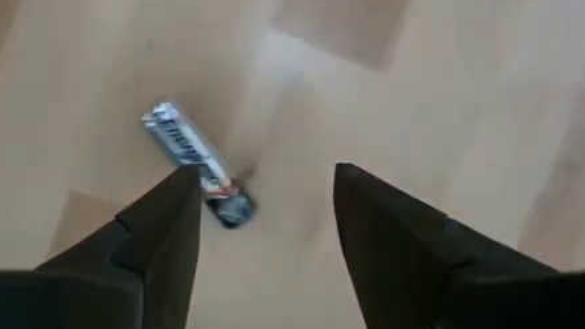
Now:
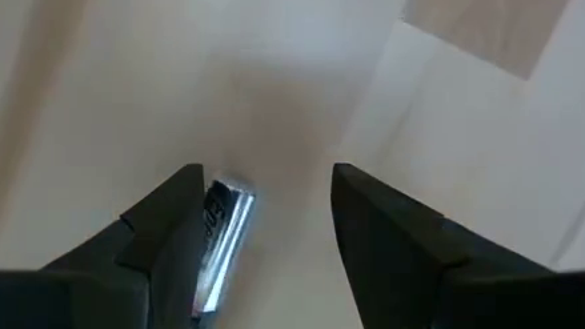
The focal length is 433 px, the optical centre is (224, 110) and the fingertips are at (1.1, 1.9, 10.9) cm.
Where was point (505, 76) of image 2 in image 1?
[363, 70]
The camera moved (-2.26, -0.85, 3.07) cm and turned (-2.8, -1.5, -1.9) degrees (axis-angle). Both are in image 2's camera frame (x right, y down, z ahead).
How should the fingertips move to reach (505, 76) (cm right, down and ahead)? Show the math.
Same point in image 1: (363, 70)
Lens distortion: small
With the camera's turn undone = (363, 70) rotated by (2.8, 1.5, 1.9) degrees = (378, 53)
Shift in x = 378 - 505 = -127 px
Pixels from centre = 378 - 224 = 154 px
Depth = (focal length * move right - pixels from centre * move ahead) / shift = (433 * (-2.26) - 154 * 3.07) / (-127) = (-978.58 - 472.78) / (-127) = -1451.36 / (-127) = 11.4 cm
Right of the camera = (x - centre x) * depth / focal length = (505 - 224) * 11.4 / 433 = 7.4 cm
Down from the camera = (y - centre y) * depth / focal length = (76 - 110) * 11.4 / 433 = -0.9 cm
From the fingertips = (right, down, depth) - fingertips = (7.4, -0.9, 11.4) - (1.1, 1.9, 10.9) = (6.3, -2.8, 0.5) cm
Is that point where the fingertips would close? no
